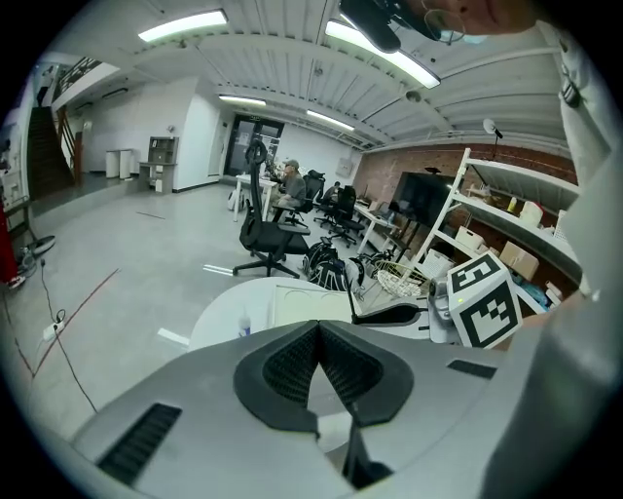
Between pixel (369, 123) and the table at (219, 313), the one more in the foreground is the table at (219, 313).
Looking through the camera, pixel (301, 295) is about 37 cm away.
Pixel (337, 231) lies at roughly 325 cm from the camera.
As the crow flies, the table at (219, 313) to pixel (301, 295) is 22 cm.
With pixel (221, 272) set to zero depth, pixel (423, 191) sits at 43 cm.
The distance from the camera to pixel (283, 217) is 218 cm.
